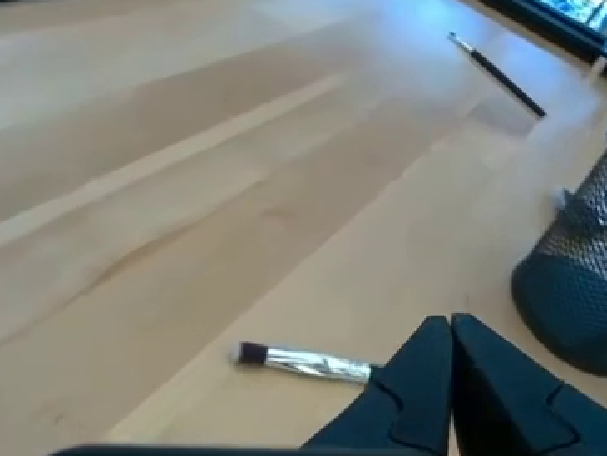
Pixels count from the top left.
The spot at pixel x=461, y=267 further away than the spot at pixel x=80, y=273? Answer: yes
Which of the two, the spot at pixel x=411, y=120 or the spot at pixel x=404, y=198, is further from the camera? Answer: the spot at pixel x=411, y=120
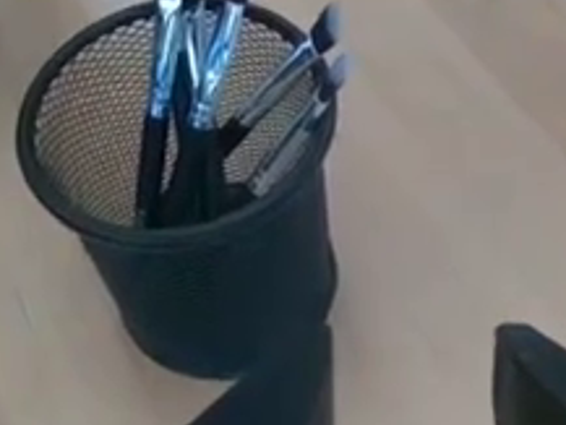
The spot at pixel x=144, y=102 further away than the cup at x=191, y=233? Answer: yes
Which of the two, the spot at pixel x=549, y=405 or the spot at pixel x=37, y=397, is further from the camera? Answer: the spot at pixel x=37, y=397
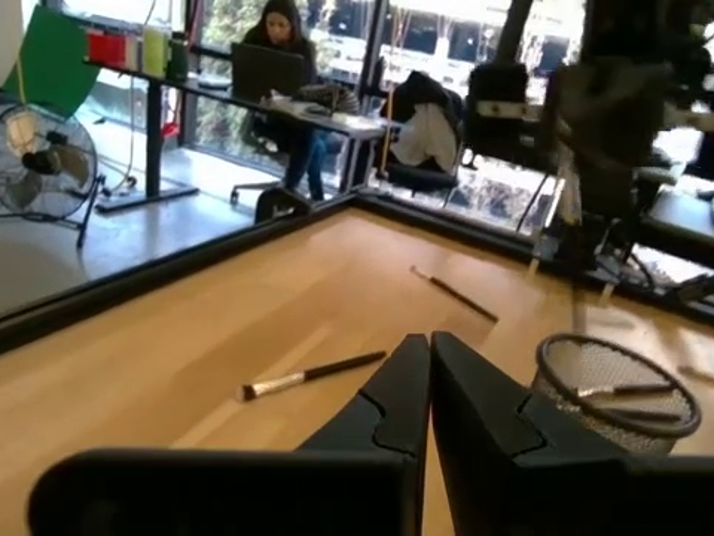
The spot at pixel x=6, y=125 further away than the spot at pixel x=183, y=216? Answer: no
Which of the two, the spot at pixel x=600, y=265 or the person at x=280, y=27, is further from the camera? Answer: the person at x=280, y=27
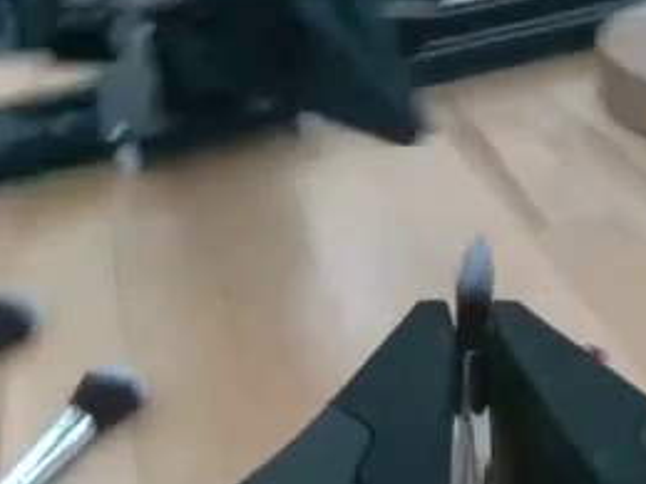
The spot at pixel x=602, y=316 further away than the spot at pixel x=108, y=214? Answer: no
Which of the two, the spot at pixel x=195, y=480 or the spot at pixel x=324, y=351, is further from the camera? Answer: the spot at pixel x=324, y=351
